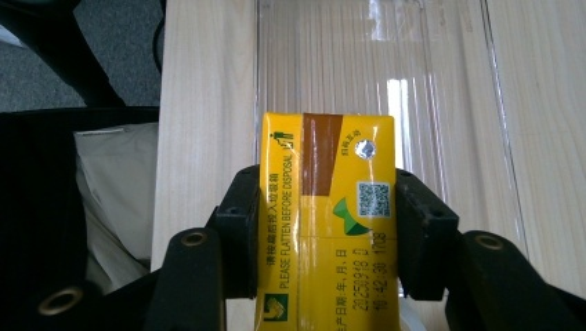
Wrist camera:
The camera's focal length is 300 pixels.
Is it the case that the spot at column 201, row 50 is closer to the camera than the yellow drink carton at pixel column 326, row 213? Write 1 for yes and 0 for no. 0
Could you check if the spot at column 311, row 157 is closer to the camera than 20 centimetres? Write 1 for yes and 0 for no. 1
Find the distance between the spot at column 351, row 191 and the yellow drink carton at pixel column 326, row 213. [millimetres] around 9 millimetres
